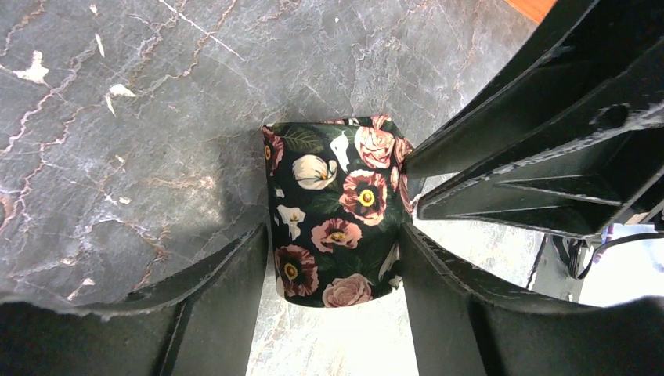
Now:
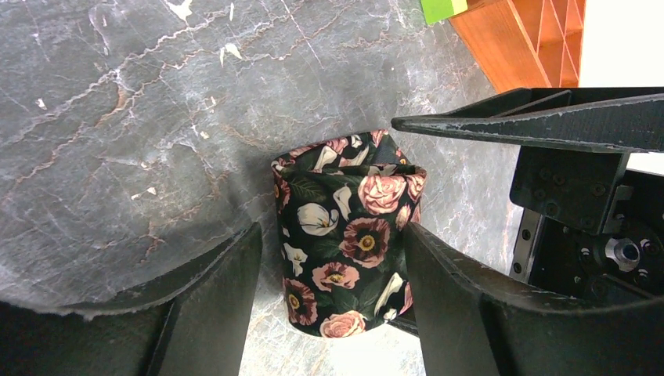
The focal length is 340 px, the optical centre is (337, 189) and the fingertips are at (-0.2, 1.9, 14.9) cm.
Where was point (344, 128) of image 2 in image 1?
[294, 117]
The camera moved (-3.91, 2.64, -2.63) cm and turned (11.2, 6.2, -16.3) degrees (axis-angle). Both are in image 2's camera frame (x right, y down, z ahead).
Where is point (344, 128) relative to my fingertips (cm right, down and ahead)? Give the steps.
Match in image 1: (294, 117)
Lens distortion: small
Without the rotation = (294, 117) rotated by (-11.2, -6.2, 16.3) degrees = (271, 169)
Disparity in x = 271 - 344 = -73 px
Pixels from centre = 271 - 337 = -66 px
Depth = (focal length * move right - pixels from centre * move ahead) / disparity = (340 * (-3.91) - (-66) * (-2.63)) / (-73) = (-1329.4 - 173.58) / (-73) = -1502.98 / (-73) = 20.6 cm
Right of the camera = (x - centre x) * depth / focal length = (344 - 337) * 20.6 / 340 = 0.4 cm
Down from the camera = (y - centre y) * depth / focal length = (128 - 189) * 20.6 / 340 = -3.7 cm
From the fingertips = (right, down, depth) - fingertips = (0.4, -3.7, 20.6) - (-0.2, 1.9, 14.9) = (0.6, -5.6, 5.7) cm
Would closing now pinch that exact spot? no
